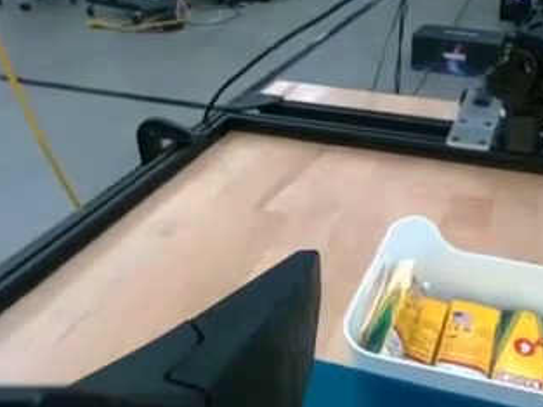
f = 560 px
**What's the depth to point (66, 175)?**
8.0 feet.

**What's the depth to point (30, 83)?**
11.0 feet.

**What's the depth to point (28, 148)?**
8.9 feet.

**What's the depth to point (377, 229)?**
1.7 feet.

**What's the depth to point (39, 32)?**
13.7 feet.

